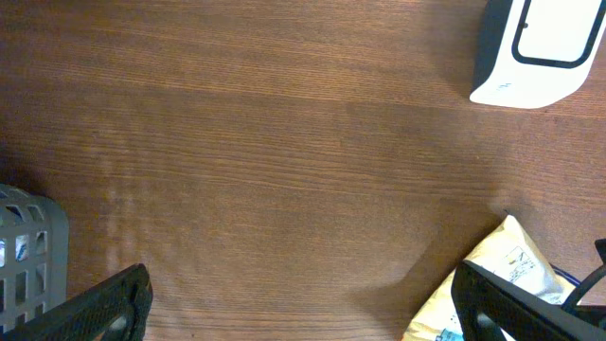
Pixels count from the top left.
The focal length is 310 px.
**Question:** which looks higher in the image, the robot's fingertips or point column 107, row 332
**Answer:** The robot's fingertips are higher in the image.

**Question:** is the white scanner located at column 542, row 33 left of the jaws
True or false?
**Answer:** false

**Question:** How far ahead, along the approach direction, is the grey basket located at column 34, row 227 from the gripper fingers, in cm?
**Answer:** About 16.4 cm, forward only.

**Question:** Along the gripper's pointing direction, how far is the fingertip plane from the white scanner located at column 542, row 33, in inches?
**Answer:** 9.6 in from the fingertips.

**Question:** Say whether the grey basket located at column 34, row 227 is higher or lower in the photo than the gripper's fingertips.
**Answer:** In the photo, the grey basket located at column 34, row 227 appears higher than the gripper's fingertips.

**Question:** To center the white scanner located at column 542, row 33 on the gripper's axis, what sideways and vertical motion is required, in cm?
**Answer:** The gripper should go 22.3 cm right and 6.3 cm up.

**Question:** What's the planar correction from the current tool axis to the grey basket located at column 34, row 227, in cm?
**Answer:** In gripper coordinates, pointing the fingers straight at the grey basket located at column 34, row 227 calls for a shift of 25.6 cm left and 10.3 cm down.

